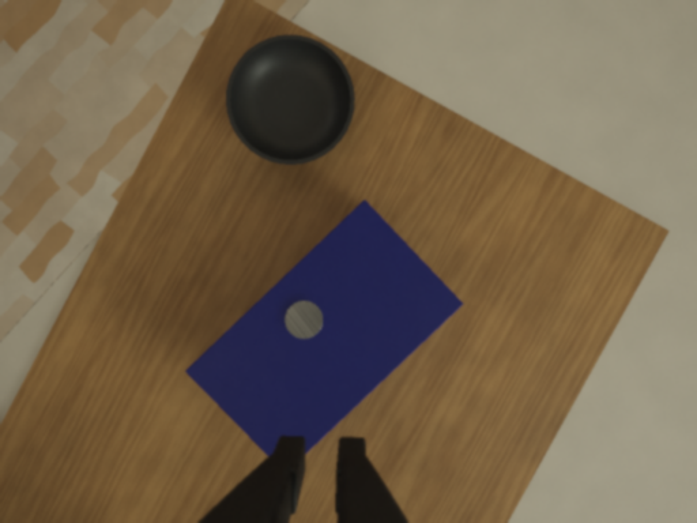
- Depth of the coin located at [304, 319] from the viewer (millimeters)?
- 279mm
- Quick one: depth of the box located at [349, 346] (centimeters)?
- 28.2cm
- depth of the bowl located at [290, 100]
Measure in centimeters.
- 30.9cm
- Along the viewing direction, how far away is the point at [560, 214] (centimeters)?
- 31.8cm
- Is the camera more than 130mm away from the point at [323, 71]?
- Yes
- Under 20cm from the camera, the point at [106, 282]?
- No
